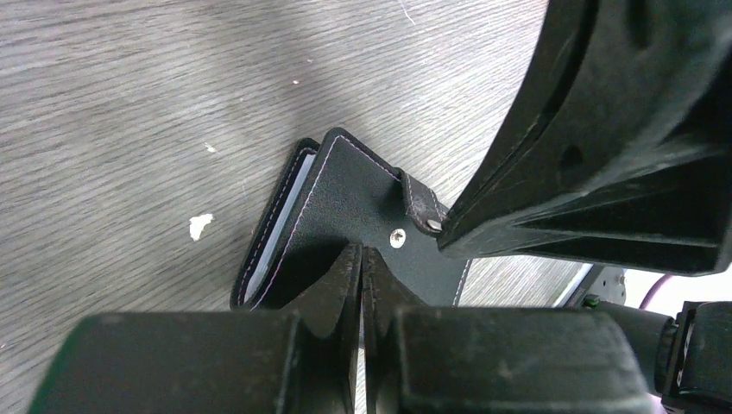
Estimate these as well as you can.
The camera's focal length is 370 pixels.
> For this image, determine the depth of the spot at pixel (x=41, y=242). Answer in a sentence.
The z-distance from the camera to the spot at pixel (x=41, y=242) is 105mm.
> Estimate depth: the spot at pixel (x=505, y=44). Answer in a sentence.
In this image, the depth of the spot at pixel (x=505, y=44) is roughly 244mm.
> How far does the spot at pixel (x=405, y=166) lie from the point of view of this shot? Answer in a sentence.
By my estimate, the spot at pixel (x=405, y=166) is 193mm from the camera.
